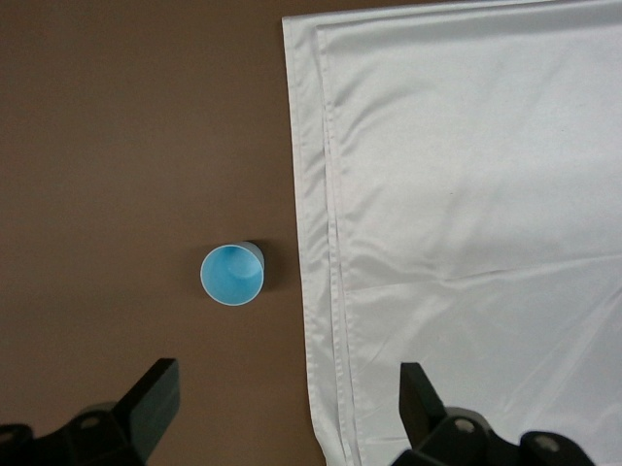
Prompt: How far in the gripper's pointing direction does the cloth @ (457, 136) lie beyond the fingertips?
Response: 36.2cm in the pointing direction.

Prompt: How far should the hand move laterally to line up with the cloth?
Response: Approximately 20.4cm to the right.

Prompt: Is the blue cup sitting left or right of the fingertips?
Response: Left, no doubt.

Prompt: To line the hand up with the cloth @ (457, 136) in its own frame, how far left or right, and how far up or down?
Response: Shift 20.4cm to the right and 16.8cm up.

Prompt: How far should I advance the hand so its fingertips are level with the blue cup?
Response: The blue cup: 37.6cm.

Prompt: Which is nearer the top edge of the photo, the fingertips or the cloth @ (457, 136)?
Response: The cloth @ (457, 136) is nearer the top of the photo than the fingertips.

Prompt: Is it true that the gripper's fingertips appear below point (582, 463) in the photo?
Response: No.

